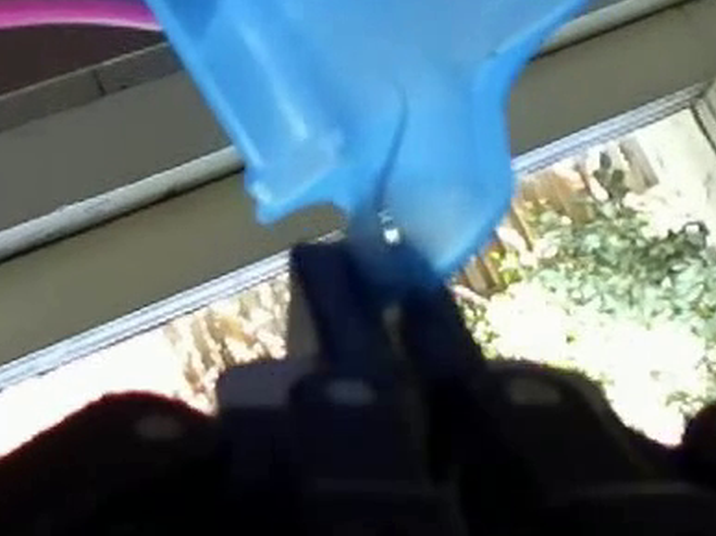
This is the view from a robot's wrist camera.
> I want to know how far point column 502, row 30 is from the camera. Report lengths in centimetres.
15.9 centimeters.
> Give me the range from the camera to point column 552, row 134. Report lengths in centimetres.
76.6 centimeters.
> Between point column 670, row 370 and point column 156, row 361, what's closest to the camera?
Point column 156, row 361.
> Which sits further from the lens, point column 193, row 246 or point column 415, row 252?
Point column 193, row 246.
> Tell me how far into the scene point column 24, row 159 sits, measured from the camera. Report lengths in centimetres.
59.7 centimeters.
